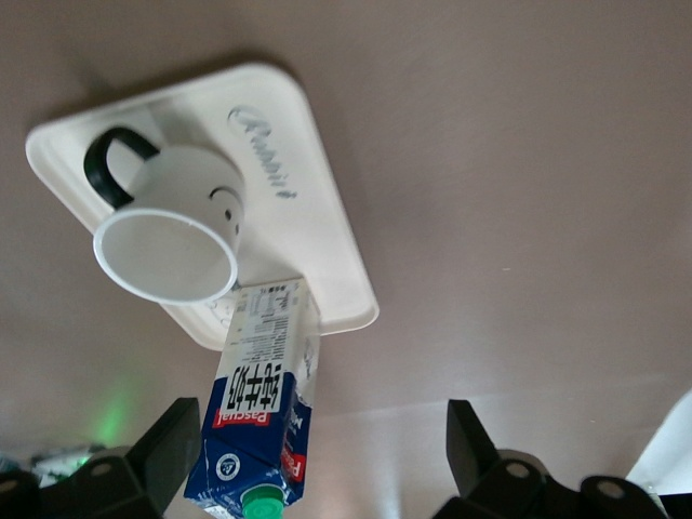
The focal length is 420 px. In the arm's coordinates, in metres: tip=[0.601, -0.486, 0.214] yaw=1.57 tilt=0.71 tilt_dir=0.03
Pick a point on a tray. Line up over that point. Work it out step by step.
Tray: at (314, 216)
Where the gripper would land: (325, 136)
Offset right in the image ≈ -0.015 m
Offset up in the image ≈ -0.077 m
Image right, in the arm's axes = (cos(yaw), sin(yaw)) = (cos(1.57), sin(1.57)) = (0.001, 1.000)
Image up, in the arm's axes = (-sin(yaw), cos(yaw)) = (-1.000, 0.001)
Move = offset right · image right + offset up · image up = -0.015 · (0.001, 1.000) + (-0.077) · (-1.000, 0.001) = (0.077, -0.015) m
Goal = tip + move = (0.601, -0.486) + (0.077, -0.015) = (0.678, -0.501) m
Distance to move = √(0.077² + (-0.015)²) = 0.078 m
Lined up already (within 0.02 m)? 0.078 ≥ 0.02, so no
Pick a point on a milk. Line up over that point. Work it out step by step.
Milk: at (265, 401)
Where the gripper would land: (325, 136)
Offset right in the image ≈ -0.058 m
Offset up in the image ≈ -0.164 m
Image right, in the arm's axes = (cos(yaw), sin(yaw)) = (cos(1.57), sin(1.57)) = (0.001, 1.000)
Image up, in the arm's axes = (-sin(yaw), cos(yaw)) = (-1.000, 0.001)
Move = offset right · image right + offset up · image up = -0.058 · (0.001, 1.000) + (-0.164) · (-1.000, 0.001) = (0.164, -0.058) m
Goal = tip + move = (0.601, -0.486) + (0.164, -0.058) = (0.765, -0.544) m
Distance to move = √(0.164² + (-0.058)²) = 0.174 m
Lined up already (within 0.02 m)? 0.174 ≥ 0.02, so no
